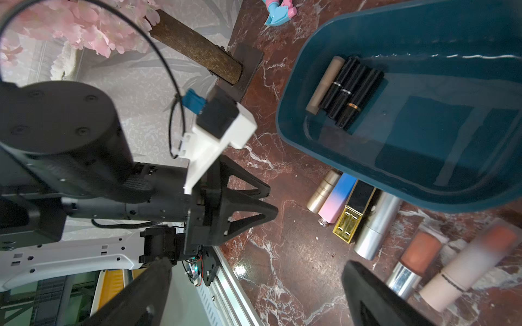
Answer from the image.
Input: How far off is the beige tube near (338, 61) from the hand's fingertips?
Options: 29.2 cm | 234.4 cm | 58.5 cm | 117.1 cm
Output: 29.2 cm
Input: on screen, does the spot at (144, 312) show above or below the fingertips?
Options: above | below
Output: below
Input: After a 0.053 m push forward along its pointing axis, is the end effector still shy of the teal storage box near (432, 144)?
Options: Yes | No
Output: Yes
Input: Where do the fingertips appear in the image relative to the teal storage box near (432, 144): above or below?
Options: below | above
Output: below
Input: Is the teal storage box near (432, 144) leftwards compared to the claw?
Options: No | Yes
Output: No
